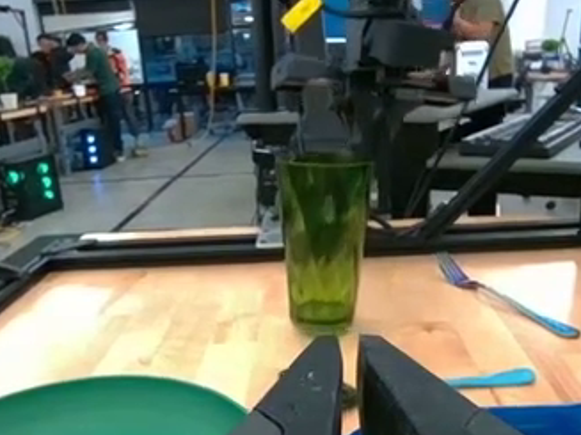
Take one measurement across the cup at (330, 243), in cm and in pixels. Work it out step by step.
True size ≈ 7.5 cm
Edge pixels: (283, 243), (363, 243)
Apparent size = 363 - 283 = 80 px
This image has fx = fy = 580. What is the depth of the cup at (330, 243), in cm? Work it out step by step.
Depth = focal length · true size / apparent size = 580 · 7.5 / 80 = 54.4 cm
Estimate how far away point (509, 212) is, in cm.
95.2
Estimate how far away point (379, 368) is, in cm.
9.0
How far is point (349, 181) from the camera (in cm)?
50.4
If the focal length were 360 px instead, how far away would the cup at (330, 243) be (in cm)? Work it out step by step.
Depth = focal length · true size / apparent size = 360 · 7.5 / 80 = 33.8 cm
